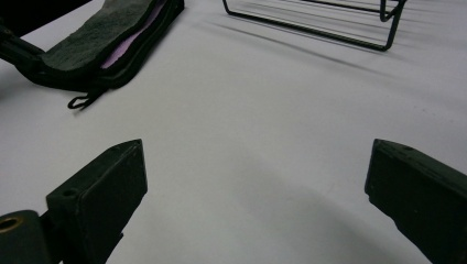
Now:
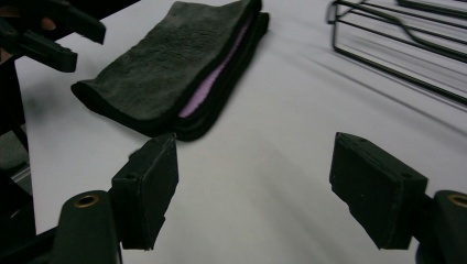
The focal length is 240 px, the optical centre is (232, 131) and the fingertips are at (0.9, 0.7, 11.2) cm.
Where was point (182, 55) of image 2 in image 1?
[111, 32]
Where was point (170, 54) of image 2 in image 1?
[102, 33]
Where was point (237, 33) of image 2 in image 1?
[153, 8]
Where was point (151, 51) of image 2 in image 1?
[87, 34]
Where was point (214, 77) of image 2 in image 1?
[133, 39]
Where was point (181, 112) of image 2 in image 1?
[103, 64]
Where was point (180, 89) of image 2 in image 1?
[102, 47]
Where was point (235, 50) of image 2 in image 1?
[153, 20]
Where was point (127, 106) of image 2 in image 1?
[58, 63]
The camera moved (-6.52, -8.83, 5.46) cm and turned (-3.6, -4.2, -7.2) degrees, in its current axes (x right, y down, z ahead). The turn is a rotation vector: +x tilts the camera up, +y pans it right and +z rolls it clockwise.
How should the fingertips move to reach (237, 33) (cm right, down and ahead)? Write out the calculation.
Same point in image 1: (153, 8)
Lens distortion: small
Without the rotation = (153, 8) rotated by (3.6, 4.2, 7.2) degrees = (187, -17)
Parallax in x = 187 - 237 = -50 px
Pixels from centre = 187 - 232 = -45 px
Depth = (focal length × move right - pixels from centre × move ahead) / parallax = (240 × (-6.52) - (-45) × 5.46) / (-50) = (-1564.8 - (-245.7)) / (-50) = -1319.1 / (-50) = 26.4 cm
Right of the camera = (x - centre x) × depth / focal length = (237 - 232) × 26.4 / 240 = 0.6 cm
Down from the camera = (y - centre y) × depth / focal length = (33 - 131) × 26.4 / 240 = -10.8 cm
Offset = (right, down, depth) - fingertips = (0.6, -10.8, 26.4) - (0.9, 0.7, 11.2) = (-0.3, -11.5, 15.2) cm
If I closed now, would that point be between the fingertips? no
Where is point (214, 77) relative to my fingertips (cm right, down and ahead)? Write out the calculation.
Same point in image 1: (133, 39)
Lens distortion: small
Without the rotation = (133, 39) rotated by (3.6, 4.2, 7.2) degrees = (164, 13)
Parallax in y = 13 - 77 = -64 px
Pixels from centre = 13 - 131 = -118 px
Depth = (focal length × move down - pixels from centre × move ahead) / parallax = (240 × (-8.83) - (-118) × 5.46) / (-64) = (-2119.2 - (-644.28)) / (-64) = -1474.92 / (-64) = 23.0 cm
Right of the camera = (x - centre x) × depth / focal length = (214 - 232) × 23.0 / 240 = -1.7 cm
Down from the camera = (y - centre y) × depth / focal length = (77 - 131) × 23.0 / 240 = -5.2 cm
Offset = (right, down, depth) - fingertips = (-1.7, -5.2, 23.0) - (0.9, 0.7, 11.2) = (-2.6, -5.9, 11.8) cm
If I closed now, would that point be between the fingertips? no
